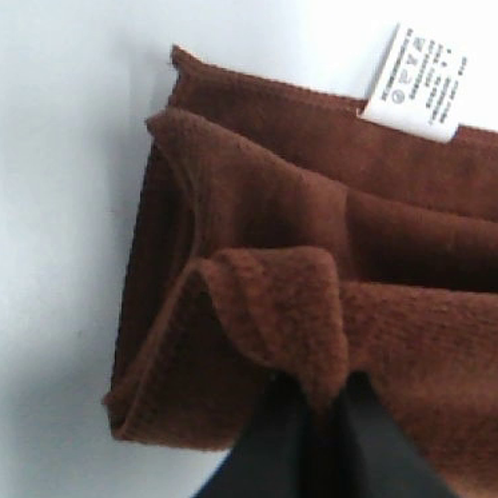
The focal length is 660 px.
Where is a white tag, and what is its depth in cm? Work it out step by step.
Location: (421, 82)
Edges: (378, 68), (457, 101)
Size in pixels = √((457 − 378)² + (101 − 68)²) = 86 px
Actual size ≈ 2.5 cm
Depth = focal length × actual size / size in pixels = 660 × 2.5 / 86 = 19.2 cm
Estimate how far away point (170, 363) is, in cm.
12.2
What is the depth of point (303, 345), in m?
0.10
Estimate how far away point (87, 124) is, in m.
0.17
